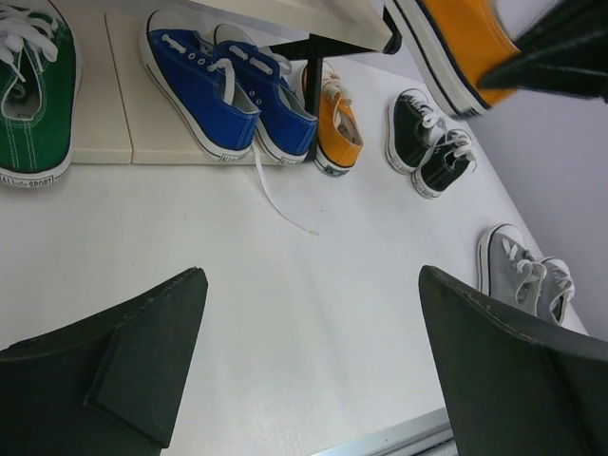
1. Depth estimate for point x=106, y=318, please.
In this image, the depth of point x=106, y=318 is roughly 0.093 m.
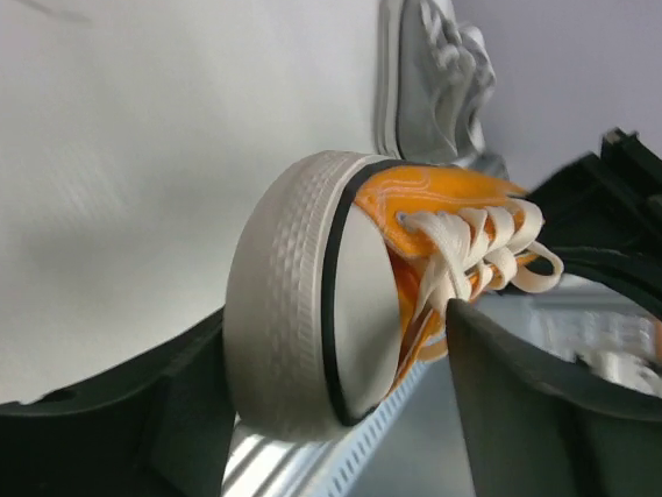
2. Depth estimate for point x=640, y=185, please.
In this image, the depth of point x=640, y=185 is roughly 0.248 m.
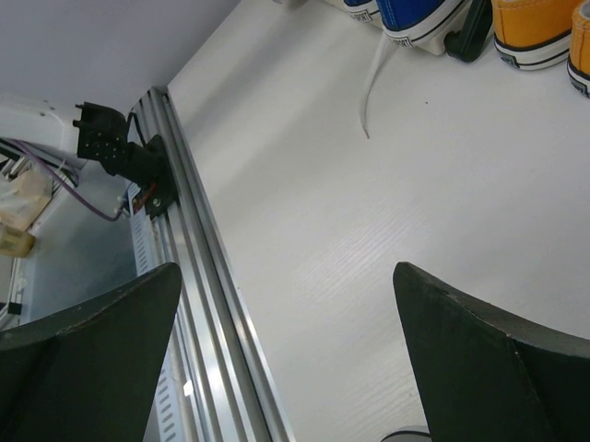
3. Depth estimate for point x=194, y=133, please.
In this image, the depth of point x=194, y=133 is roughly 0.640 m.
